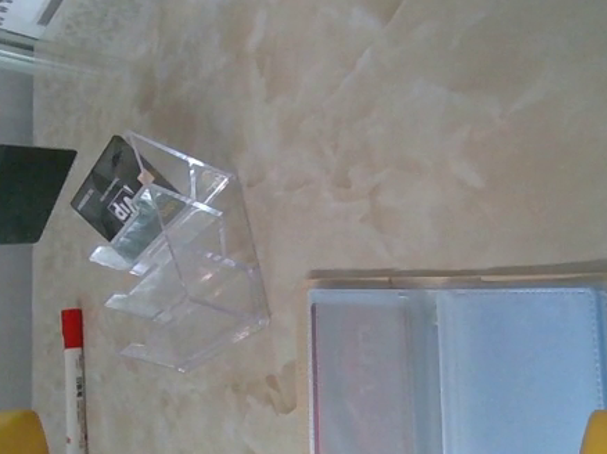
[request] Which side should the gripper move toward to increase its distance from the holder at (520,409)?
Options: right | left
[reply] left
[request] Image-frame direction for moving the held card at (10,191) into line with the gripper: left or right?
Options: left | right
[reply] right
[request] Out of reach or not: with a 30 cm straight-line reach from the fingertips, is the reddish credit card at (365,400) out of reach?
Options: Yes | No
[reply] No
[request] As seen in the frame, should the held card at (10,191) be carried up or down to reach the reddish credit card at (365,400)?
Options: down | up
[reply] down
